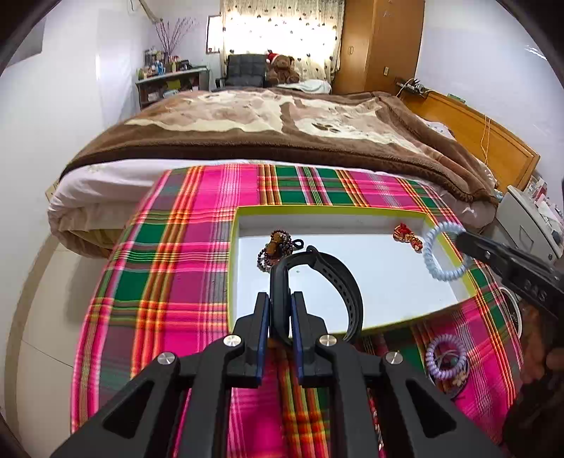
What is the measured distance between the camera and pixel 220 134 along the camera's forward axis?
1.958 ft

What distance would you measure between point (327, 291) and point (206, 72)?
2461mm

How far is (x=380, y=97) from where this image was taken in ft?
4.341

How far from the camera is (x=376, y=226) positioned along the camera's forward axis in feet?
0.897

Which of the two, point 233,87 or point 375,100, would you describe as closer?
point 375,100

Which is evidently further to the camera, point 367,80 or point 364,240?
point 367,80

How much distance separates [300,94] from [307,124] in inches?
35.48

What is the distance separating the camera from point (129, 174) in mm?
411

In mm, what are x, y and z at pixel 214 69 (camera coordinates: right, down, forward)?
(-723, -1950, 1790)

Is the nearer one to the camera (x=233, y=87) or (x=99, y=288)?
(x=99, y=288)

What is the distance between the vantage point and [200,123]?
66.4 cm

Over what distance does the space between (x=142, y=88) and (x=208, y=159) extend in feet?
7.034

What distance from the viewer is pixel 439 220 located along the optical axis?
317mm

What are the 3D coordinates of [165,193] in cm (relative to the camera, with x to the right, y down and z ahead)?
(-17.7, -7.7, 29.9)

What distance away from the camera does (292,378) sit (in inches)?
5.86

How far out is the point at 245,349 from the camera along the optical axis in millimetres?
72

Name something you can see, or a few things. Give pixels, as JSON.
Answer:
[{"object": "black strap band", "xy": [340, 282]}, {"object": "brown blanket", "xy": [282, 116]}]

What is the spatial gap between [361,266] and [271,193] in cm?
16.6
